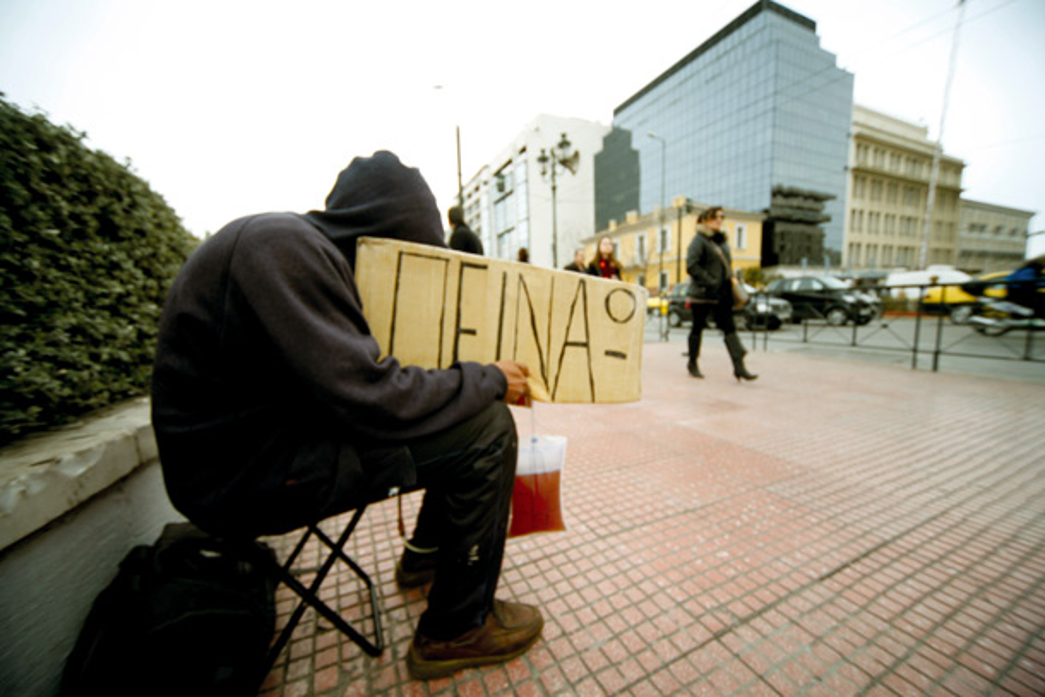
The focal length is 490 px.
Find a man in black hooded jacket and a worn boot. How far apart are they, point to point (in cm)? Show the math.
Man in black hooded jacket: pixel (338, 405), depth ≈ 81.0 cm
Worn boot: pixel (478, 643), depth ≈ 99.4 cm
Offset in the image plane ≈ 55.2 cm
Depth offset = 99.4 − 81.0 = 18.4 cm
Total distance = √(offset in the image plane² + depth offset²) = √(55.2² + 18.4²) = 58.2 cm
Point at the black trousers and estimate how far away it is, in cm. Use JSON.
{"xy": [465, 516], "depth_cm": 94.8}
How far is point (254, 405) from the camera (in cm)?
84.2
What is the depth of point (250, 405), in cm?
84.5
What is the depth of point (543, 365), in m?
1.178
